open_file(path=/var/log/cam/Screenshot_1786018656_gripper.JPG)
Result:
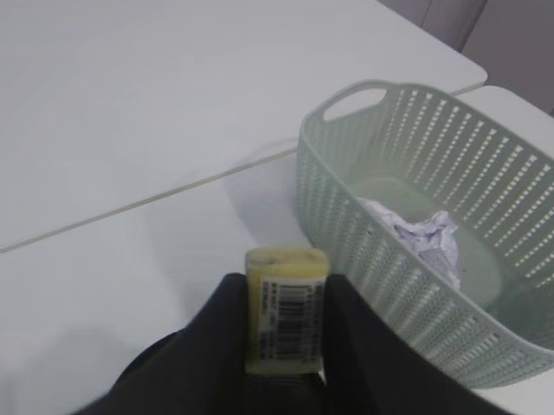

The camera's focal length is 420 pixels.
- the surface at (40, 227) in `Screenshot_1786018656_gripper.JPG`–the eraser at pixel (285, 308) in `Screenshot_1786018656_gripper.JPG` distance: 25.9 centimetres
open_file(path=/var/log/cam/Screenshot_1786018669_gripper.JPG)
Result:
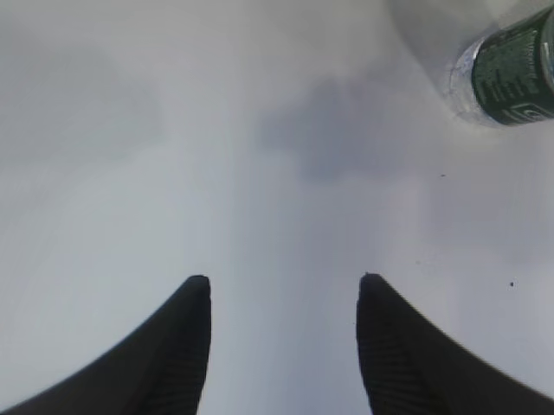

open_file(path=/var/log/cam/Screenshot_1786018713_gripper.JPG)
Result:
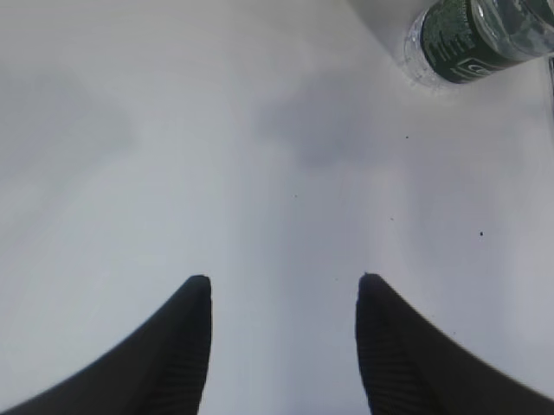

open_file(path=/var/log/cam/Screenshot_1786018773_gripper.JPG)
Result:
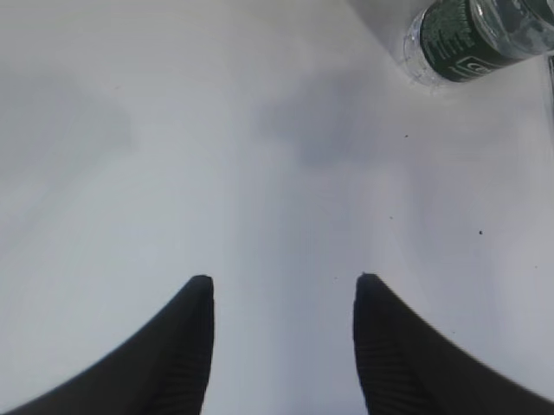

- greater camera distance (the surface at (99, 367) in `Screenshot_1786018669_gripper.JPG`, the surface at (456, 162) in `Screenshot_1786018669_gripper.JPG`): The surface at (456, 162) in `Screenshot_1786018669_gripper.JPG`
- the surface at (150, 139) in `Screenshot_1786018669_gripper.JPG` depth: 26.2 centimetres
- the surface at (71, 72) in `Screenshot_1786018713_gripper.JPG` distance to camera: 27.7 centimetres
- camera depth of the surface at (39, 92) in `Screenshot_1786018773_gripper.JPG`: 27.4 centimetres
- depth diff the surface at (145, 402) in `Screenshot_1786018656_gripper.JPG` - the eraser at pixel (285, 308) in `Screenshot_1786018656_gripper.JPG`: -4.5 centimetres
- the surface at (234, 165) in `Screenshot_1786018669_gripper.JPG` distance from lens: 27.0 centimetres
